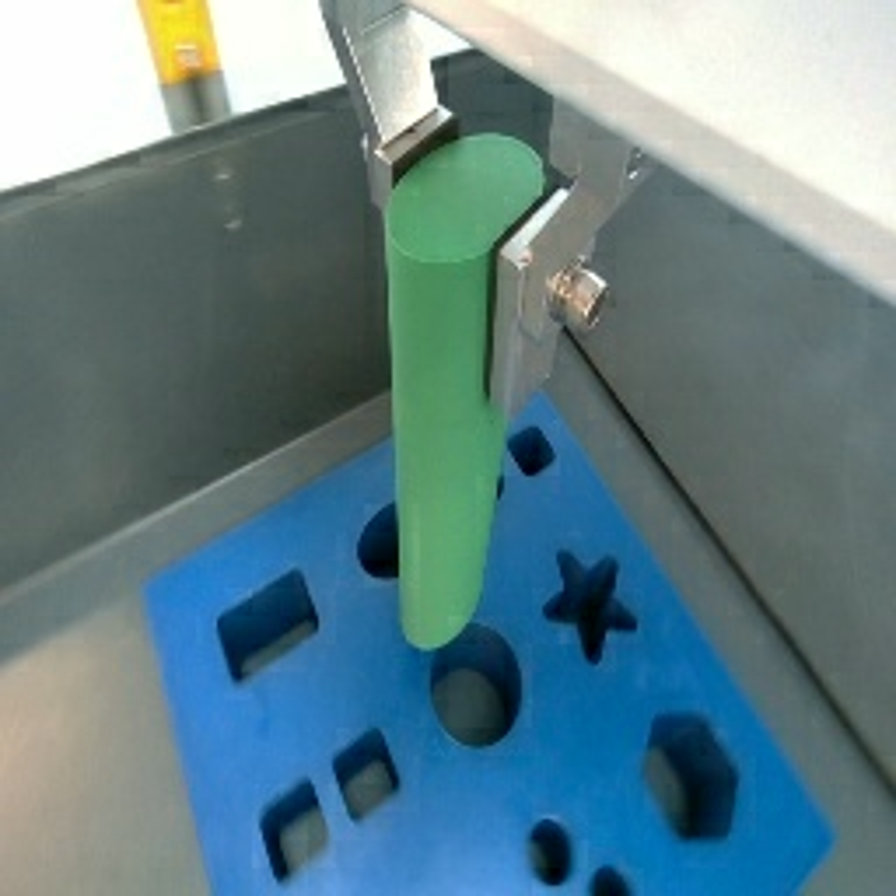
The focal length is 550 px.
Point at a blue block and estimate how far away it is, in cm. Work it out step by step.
Pixel: (271, 750)
Edges: (184, 765), (701, 636)
Size in the image = sqrt((701 - 184)**2 + (765 - 636)**2) = 533 px
Actual size ~ 23.9 cm
Distance from the camera = focal length * actual size / size in the image = 550 * 23.9 / 533 = 24.7 cm
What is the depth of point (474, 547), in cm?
17.6
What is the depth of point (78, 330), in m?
0.27
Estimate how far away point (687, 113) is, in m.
0.07
